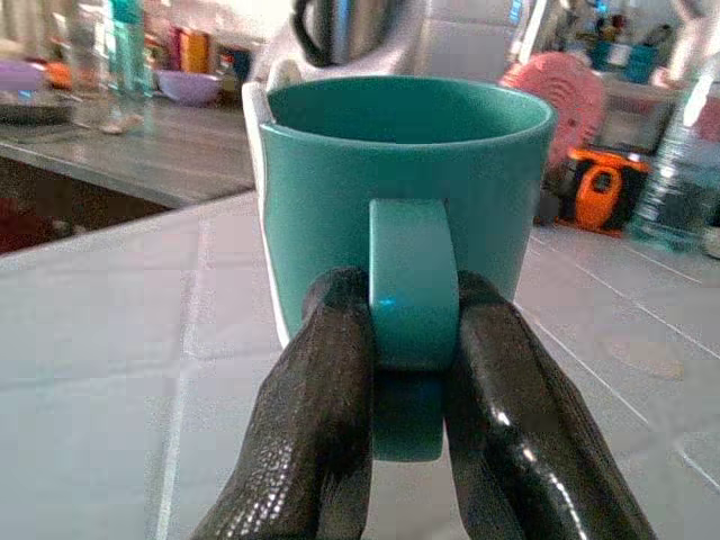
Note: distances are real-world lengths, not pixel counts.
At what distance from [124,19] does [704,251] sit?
108.4 cm

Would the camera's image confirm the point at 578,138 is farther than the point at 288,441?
Yes

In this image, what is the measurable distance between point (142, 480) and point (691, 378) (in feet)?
0.937

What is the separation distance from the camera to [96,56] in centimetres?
96.9

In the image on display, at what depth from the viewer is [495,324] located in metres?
0.070

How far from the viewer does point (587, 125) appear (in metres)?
0.548

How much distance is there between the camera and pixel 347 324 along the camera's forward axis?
0.070m

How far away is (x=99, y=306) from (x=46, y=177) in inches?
15.33

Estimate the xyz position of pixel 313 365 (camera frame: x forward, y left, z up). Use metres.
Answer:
(0.063, 0.006, -0.014)

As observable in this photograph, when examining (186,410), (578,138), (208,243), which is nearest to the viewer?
(186,410)

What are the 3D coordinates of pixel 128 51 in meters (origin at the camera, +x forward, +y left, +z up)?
(0.961, 0.487, 0.451)

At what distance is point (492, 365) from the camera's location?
0.064 meters

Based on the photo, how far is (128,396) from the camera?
18.7 cm

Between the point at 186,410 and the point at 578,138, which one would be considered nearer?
the point at 186,410

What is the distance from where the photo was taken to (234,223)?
389 millimetres

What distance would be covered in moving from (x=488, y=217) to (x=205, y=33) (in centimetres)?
120.7

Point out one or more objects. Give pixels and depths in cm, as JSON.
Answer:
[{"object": "mug", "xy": [405, 204], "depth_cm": 9.2}]

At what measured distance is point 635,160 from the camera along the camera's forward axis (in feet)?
1.619
